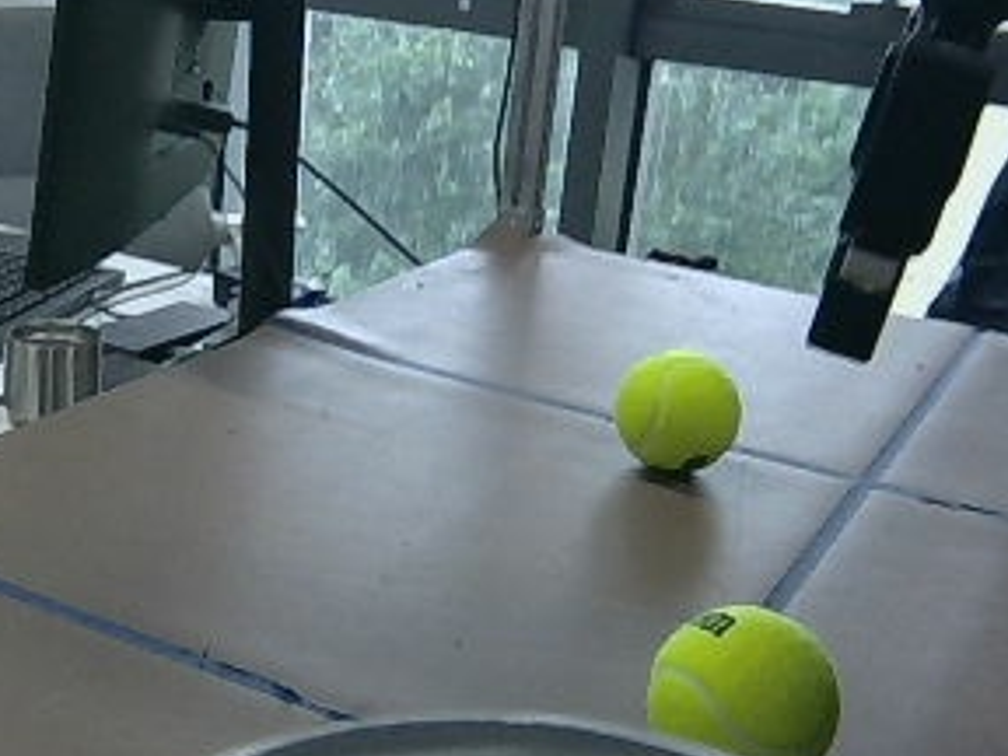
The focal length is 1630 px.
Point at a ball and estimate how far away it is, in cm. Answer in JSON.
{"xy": [743, 680], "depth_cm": 56.4}
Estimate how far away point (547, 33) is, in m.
1.336
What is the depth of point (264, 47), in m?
1.199
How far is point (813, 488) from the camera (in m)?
0.897
